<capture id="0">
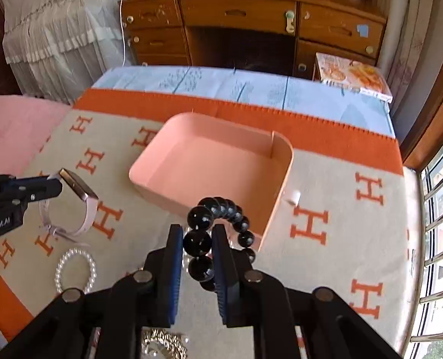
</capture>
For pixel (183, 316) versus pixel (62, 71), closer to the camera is pixel (183, 316).
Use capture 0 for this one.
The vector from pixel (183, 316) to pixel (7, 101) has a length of 1.344 metres.
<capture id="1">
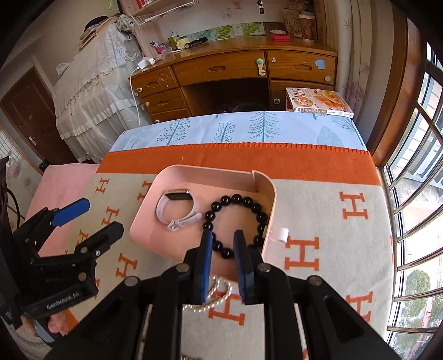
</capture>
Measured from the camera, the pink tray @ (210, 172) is 0.233 metres away.
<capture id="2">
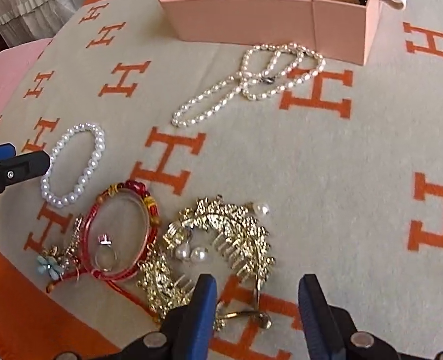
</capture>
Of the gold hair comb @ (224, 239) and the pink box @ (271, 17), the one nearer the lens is the gold hair comb.
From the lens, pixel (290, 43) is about 0.200 metres away.
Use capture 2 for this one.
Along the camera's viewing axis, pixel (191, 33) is 0.243 metres out.
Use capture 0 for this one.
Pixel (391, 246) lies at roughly 0.236 metres from the camera.
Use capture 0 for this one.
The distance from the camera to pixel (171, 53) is 1.024 metres.
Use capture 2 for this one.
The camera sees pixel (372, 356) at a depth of 0.063 metres.
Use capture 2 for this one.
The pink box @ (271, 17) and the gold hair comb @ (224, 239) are 0.153 metres apart.
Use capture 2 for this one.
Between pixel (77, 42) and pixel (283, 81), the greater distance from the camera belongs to pixel (77, 42).
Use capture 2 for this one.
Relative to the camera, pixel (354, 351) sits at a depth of 0.067 metres.
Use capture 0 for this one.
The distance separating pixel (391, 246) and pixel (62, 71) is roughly 1.780 metres.
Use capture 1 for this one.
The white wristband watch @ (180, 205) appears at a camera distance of 0.261 metres.
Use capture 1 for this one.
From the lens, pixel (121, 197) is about 0.308 metres away.
